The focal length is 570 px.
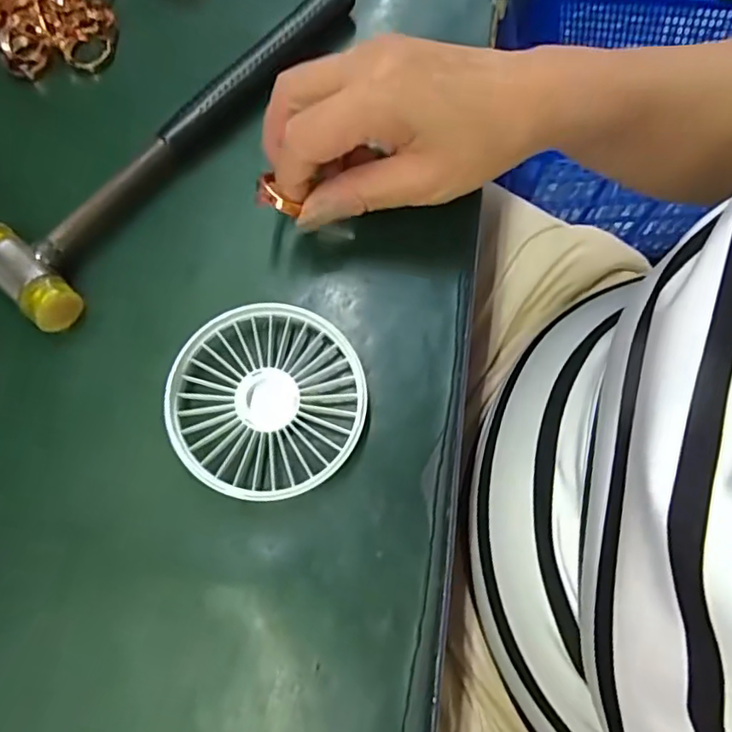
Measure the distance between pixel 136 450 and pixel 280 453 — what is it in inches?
2.94

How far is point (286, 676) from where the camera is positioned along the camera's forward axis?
237mm

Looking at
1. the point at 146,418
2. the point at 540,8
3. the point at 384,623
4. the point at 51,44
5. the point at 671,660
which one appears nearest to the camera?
the point at 671,660

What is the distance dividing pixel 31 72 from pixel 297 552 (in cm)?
30.5

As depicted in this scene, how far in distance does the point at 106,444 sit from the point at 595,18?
106.5 centimetres

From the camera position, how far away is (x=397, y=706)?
0.768 feet

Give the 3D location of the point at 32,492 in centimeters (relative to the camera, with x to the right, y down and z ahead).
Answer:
(-15.7, 6.0, 26.2)

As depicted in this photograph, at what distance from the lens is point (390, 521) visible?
0.834ft

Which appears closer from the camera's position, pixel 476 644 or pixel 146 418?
pixel 146 418

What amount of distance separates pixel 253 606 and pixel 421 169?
202mm

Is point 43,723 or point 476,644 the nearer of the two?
point 43,723

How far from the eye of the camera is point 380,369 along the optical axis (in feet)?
0.888

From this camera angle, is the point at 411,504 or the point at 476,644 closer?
the point at 411,504

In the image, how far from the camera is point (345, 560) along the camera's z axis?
0.819 feet

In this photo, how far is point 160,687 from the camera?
23.7 cm

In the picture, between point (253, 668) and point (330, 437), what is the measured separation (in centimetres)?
10.3

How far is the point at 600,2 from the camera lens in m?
0.947

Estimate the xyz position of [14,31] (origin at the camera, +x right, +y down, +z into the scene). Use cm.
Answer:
(-19.8, -18.8, 31.8)

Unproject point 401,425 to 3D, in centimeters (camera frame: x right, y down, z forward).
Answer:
(1.6, 2.8, 26.3)

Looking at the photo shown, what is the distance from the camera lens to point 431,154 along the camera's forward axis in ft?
0.774

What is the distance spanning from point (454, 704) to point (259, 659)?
0.186m

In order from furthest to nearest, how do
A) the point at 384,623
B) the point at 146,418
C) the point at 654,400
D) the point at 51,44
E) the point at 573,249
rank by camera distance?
the point at 573,249, the point at 51,44, the point at 146,418, the point at 384,623, the point at 654,400

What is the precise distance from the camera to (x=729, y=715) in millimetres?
170
